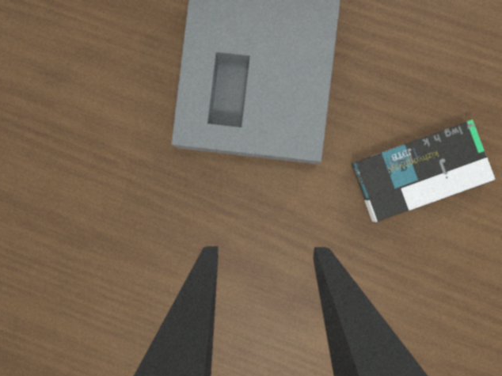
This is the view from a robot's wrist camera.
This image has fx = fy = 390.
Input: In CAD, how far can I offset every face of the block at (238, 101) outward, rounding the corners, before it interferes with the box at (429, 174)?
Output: 31 mm
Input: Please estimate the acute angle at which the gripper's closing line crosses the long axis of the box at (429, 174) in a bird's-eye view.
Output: 21 deg
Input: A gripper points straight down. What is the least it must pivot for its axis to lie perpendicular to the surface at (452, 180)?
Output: 0 deg
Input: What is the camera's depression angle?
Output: 89 deg
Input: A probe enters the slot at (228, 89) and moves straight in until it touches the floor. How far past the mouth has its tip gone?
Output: 22 mm
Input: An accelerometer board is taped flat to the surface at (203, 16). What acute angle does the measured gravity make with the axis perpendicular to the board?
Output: 0 deg
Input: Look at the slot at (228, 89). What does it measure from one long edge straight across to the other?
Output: 29 mm
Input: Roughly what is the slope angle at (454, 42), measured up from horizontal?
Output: 0 deg
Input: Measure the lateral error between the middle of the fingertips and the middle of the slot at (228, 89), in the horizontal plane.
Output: 113 mm
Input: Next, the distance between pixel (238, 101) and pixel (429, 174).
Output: 179 mm
